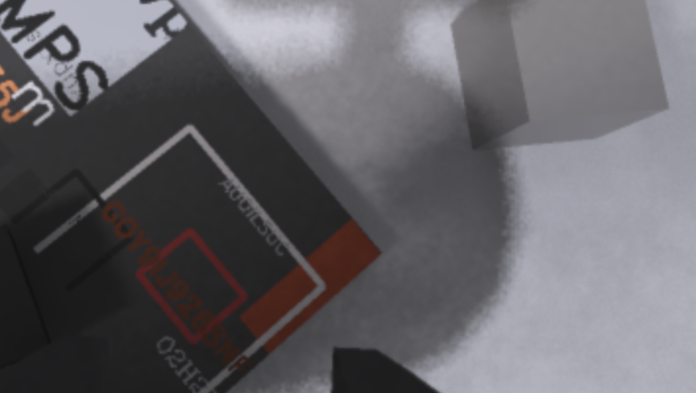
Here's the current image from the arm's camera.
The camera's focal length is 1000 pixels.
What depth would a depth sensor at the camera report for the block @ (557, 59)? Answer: 27.8 cm.
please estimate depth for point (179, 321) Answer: 26.8 cm.
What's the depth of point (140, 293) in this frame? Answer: 26.6 cm.
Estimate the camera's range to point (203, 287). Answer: 27.1 cm.
